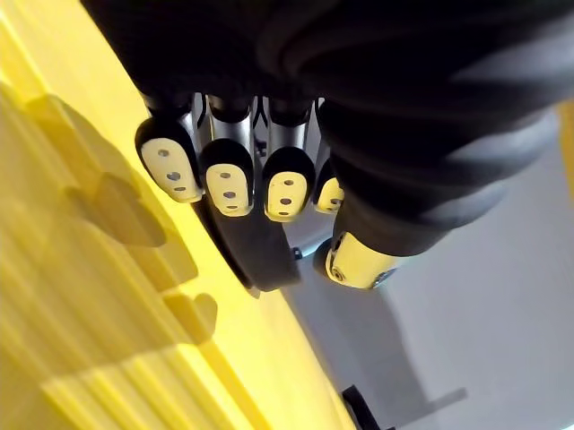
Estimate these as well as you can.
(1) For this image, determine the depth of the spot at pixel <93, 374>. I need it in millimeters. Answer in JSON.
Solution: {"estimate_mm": 78}
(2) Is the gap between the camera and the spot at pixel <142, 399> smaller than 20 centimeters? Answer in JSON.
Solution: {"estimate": true}
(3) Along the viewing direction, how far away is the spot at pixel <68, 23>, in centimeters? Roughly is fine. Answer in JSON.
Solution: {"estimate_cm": 11}
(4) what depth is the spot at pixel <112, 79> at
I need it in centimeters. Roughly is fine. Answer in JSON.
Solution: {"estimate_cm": 13}
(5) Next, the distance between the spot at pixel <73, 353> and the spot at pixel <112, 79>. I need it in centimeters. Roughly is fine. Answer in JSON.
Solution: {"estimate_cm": 12}
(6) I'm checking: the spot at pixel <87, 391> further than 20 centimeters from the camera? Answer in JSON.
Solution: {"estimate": false}
